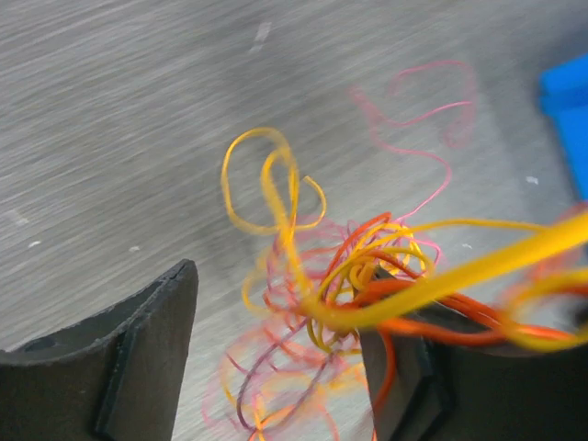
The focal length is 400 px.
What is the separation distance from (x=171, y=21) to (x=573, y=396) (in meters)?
0.27

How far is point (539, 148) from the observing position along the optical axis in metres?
0.32

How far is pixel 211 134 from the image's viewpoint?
256mm

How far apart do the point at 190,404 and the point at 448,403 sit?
0.740ft

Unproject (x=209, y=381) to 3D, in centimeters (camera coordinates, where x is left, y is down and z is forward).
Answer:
(5.5, 10.6, 25.8)

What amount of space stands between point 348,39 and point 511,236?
0.652ft

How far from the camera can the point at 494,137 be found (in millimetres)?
312

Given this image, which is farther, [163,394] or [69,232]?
[69,232]

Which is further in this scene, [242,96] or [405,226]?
[405,226]

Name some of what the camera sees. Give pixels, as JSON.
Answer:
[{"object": "blurred cables", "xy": [340, 285]}]

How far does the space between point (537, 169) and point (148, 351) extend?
0.34 meters

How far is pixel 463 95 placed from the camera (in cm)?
30.4

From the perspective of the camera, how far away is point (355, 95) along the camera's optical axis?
0.28 m

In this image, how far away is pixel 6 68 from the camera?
0.22m

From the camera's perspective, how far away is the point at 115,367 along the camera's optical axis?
2.91 inches

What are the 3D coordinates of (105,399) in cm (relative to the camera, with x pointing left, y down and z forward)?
(3.4, 3.2, 7.0)

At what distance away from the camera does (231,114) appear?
0.26 meters
